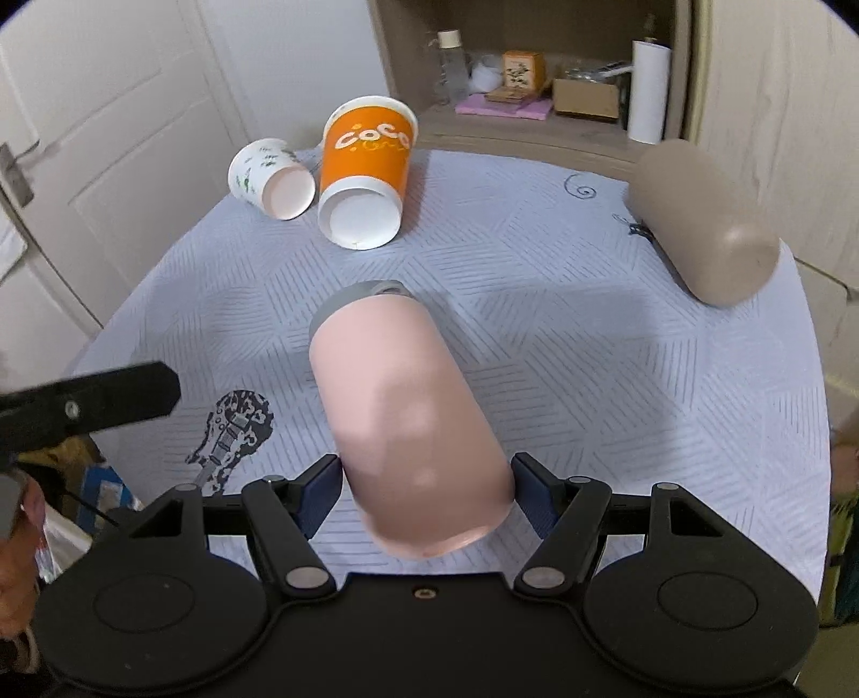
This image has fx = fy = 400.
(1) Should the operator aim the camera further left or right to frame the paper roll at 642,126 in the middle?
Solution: right
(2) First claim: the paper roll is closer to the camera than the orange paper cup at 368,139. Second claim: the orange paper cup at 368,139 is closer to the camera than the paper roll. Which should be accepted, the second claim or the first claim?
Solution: the second claim
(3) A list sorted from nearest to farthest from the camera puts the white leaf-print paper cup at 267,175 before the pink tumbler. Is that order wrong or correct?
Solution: wrong
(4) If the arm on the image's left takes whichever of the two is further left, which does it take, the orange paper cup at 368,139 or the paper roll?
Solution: the orange paper cup
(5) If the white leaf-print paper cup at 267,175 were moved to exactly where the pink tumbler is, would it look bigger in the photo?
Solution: yes
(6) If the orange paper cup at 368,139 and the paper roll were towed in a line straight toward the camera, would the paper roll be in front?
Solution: no
